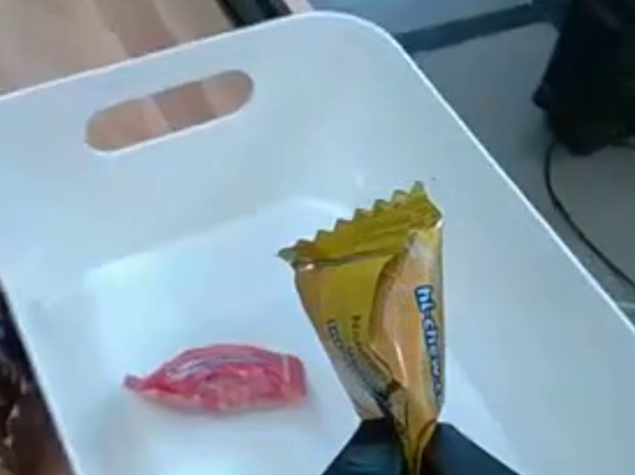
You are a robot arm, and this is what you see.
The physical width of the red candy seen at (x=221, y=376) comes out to 0.02m.
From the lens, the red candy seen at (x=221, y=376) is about 0.24m away.
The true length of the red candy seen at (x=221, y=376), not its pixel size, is 0.06m.
